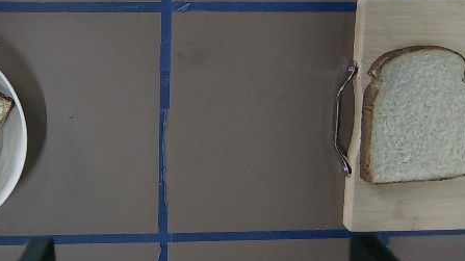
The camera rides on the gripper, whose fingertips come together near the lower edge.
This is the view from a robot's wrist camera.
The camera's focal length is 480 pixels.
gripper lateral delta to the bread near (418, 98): 23.4 cm to the right
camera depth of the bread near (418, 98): 46.5 cm
